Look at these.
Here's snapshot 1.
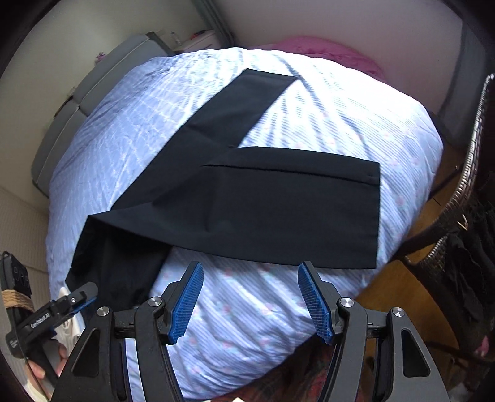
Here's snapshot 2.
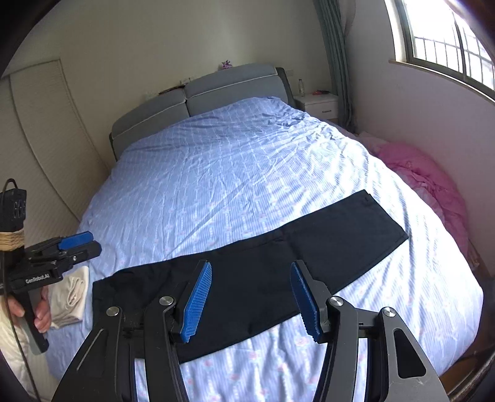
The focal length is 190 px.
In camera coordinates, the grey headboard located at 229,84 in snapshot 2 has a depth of 1384 millimetres.
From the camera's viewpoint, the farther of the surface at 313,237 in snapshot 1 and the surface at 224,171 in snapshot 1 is the surface at 224,171 in snapshot 1.
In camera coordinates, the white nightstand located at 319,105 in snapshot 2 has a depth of 1557 millimetres.
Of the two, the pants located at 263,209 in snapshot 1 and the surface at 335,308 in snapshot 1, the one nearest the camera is the surface at 335,308 in snapshot 1.
